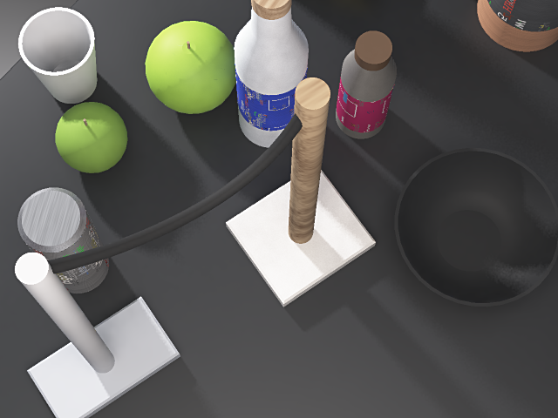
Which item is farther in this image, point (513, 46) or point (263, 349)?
point (513, 46)

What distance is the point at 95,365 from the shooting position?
0.885 metres

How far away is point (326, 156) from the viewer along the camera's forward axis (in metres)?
1.000

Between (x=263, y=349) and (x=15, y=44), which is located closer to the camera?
(x=263, y=349)

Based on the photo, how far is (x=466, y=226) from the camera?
975 mm

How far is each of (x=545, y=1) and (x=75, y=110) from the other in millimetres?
419

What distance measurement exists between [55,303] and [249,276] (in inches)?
11.58

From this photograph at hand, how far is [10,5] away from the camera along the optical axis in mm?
1880

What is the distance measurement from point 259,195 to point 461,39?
0.814ft

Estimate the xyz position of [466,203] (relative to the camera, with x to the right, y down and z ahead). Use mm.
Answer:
(168, -5, 982)

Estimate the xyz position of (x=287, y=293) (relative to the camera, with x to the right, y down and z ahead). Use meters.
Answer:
(0.007, 0.073, 0.943)

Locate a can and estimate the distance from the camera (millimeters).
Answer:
(62,234), 834 millimeters

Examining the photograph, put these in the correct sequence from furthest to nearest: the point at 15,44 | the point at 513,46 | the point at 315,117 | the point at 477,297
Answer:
the point at 15,44 → the point at 513,46 → the point at 477,297 → the point at 315,117

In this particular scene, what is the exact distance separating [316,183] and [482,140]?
0.249 meters

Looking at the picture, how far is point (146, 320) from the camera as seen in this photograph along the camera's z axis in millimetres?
934

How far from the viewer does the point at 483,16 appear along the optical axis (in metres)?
1.032

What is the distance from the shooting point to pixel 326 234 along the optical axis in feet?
3.151

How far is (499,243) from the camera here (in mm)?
971

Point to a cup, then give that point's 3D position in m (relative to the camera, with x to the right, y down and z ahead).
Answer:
(61, 51), at (-0.201, -0.145, 1.010)
